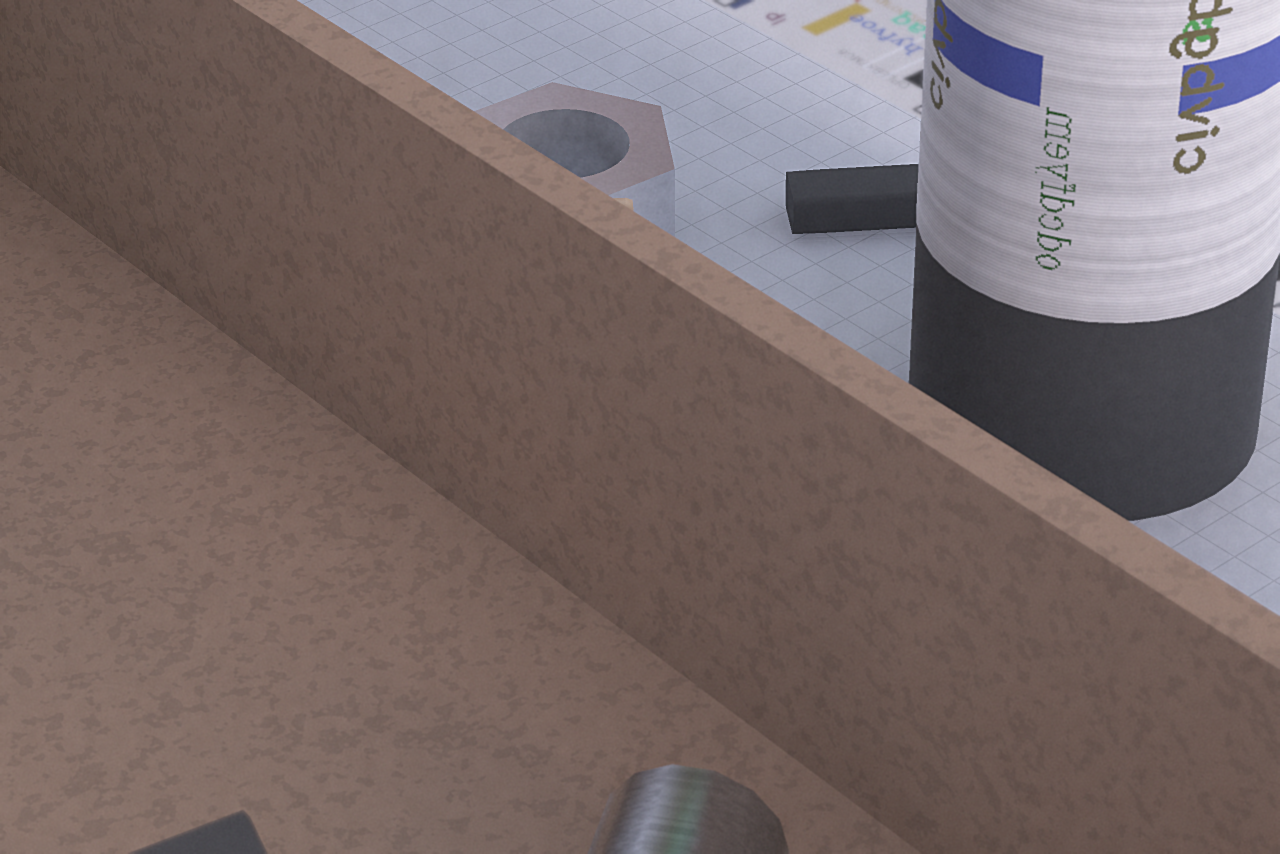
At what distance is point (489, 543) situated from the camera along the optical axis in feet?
1.809

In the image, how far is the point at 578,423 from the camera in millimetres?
519

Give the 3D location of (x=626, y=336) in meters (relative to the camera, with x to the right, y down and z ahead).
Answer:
(-0.002, -0.013, 0.499)

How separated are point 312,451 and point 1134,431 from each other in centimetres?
13.7

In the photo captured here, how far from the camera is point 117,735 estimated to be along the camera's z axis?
514 mm

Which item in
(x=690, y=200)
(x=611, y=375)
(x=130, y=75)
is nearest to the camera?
(x=611, y=375)

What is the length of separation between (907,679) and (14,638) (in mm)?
147

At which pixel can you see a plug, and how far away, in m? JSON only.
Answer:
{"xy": [852, 199], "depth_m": 0.626}

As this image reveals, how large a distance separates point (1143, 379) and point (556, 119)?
0.454ft

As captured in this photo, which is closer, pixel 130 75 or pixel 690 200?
pixel 130 75

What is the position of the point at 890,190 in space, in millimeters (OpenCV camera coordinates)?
(46, -44, 627)

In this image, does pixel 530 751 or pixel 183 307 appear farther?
pixel 183 307

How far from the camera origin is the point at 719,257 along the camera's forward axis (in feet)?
2.049

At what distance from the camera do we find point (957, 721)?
47.2 centimetres

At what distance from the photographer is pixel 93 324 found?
60.3 centimetres

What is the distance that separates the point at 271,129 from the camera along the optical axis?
0.558m

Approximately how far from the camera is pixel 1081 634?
44.2 cm

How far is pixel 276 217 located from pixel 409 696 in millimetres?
94
